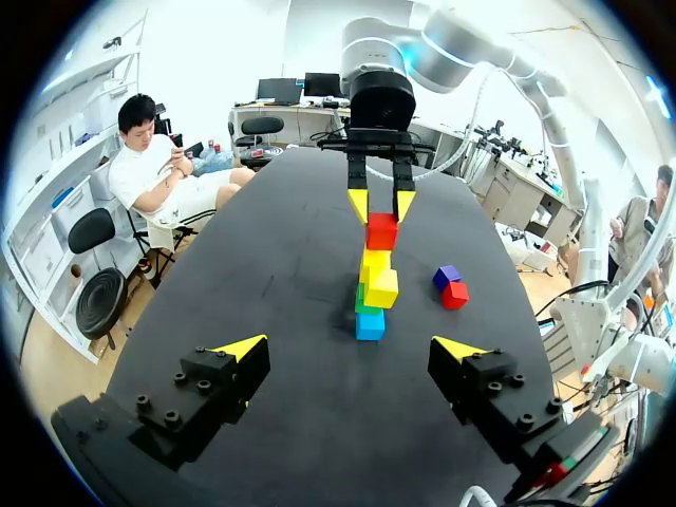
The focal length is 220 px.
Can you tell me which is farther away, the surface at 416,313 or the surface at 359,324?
the surface at 416,313

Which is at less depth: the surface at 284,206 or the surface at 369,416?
the surface at 369,416

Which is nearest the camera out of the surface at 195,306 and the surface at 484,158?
the surface at 195,306

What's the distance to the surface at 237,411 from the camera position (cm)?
roughly 6.2 centimetres

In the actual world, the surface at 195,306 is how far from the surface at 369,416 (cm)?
roughly 26.6 centimetres

